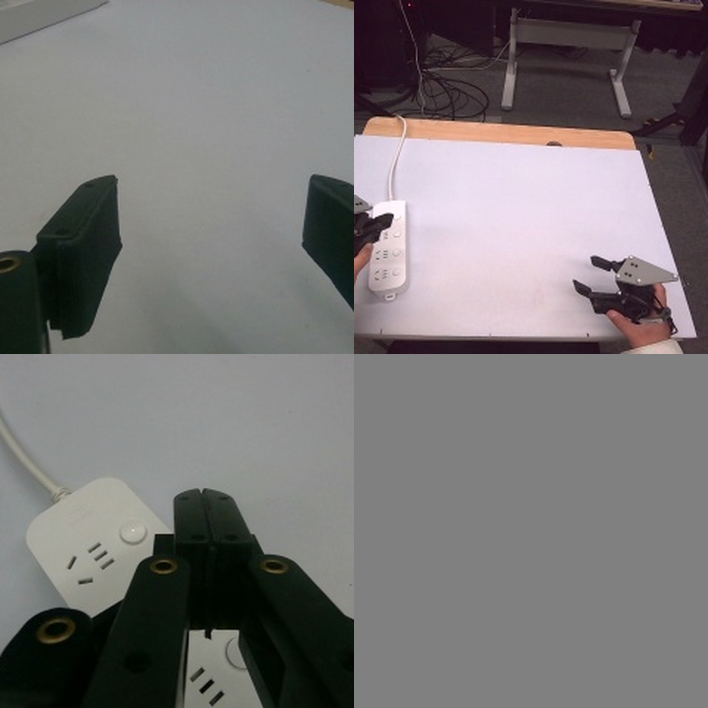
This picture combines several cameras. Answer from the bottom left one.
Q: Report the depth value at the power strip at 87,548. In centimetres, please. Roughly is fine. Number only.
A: 17
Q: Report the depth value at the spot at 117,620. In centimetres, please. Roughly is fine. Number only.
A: 6
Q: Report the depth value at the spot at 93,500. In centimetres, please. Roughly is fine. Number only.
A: 19
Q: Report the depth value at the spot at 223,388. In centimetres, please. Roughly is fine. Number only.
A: 29
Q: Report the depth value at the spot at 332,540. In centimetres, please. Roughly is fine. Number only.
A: 21
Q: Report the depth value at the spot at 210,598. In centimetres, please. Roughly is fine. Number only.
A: 9
